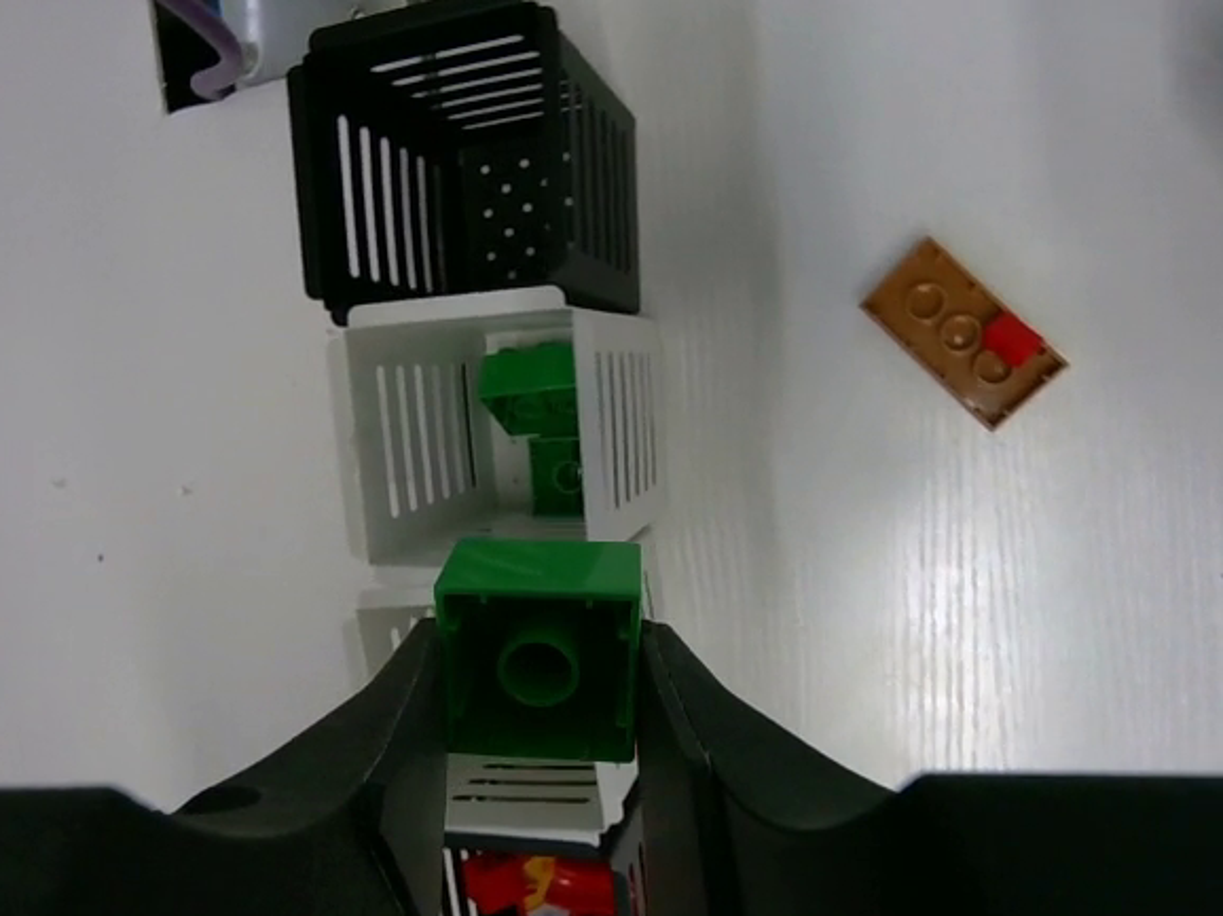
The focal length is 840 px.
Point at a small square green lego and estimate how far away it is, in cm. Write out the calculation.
Position in the image: (538, 618)
Edge pixels: (535, 757), (540, 543)
Size in pixels = √((540 − 535)² + (757 − 543)²) = 214 px
Physical size ≈ 3.6 cm
Distance from the camera = focal length × physical size ÷ size in pixels = 840 × 3.6 ÷ 214 = 14.1 cm
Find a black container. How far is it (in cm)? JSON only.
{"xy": [464, 149], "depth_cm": 33.4}
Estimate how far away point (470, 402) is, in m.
0.331
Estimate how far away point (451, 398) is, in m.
0.317
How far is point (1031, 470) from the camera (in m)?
0.290
